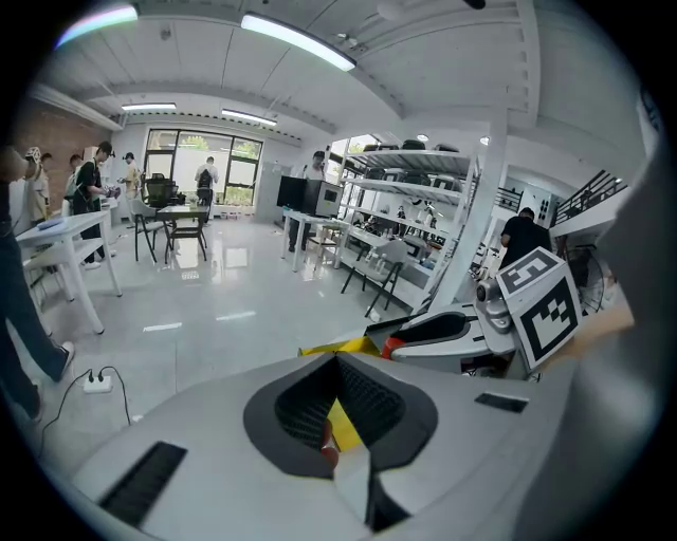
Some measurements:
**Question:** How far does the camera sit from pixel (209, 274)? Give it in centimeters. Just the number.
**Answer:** 162.1

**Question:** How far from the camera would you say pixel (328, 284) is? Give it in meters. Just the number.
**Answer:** 2.129

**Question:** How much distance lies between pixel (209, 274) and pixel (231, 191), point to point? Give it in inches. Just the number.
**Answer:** 159.3

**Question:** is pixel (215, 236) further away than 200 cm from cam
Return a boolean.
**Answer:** true

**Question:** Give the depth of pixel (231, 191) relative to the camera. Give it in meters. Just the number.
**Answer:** 4.179

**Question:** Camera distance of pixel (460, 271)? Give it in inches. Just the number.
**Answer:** 67.3

